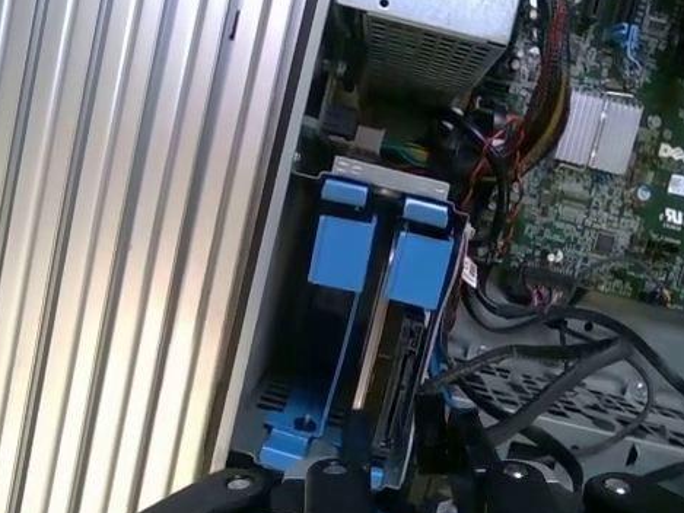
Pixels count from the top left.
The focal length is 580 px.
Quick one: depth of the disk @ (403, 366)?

About 22.4 centimeters.

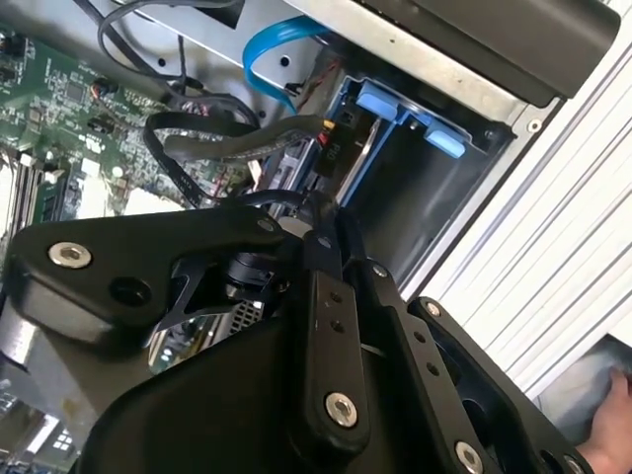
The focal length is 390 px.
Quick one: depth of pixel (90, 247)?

About 7.6 centimeters.

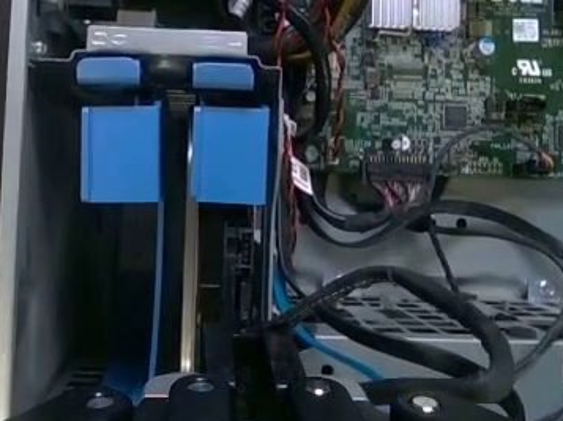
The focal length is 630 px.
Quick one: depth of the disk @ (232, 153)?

About 16.7 centimeters.

